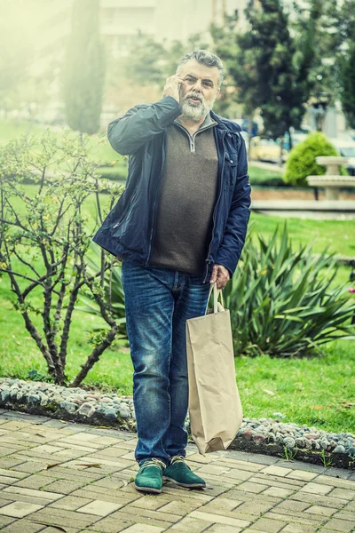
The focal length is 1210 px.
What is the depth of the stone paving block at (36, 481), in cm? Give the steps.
Endpoints: (11, 484), (55, 481)
Physical size ≈ 19.5 cm
Size in pixels = sqrt((55 - 11)^2 + (484 - 481)^2) = 44 px
Distance from the camera = focal length * physical size / size in pixels = 1210 * 19.5 / 44 = 536.2 cm
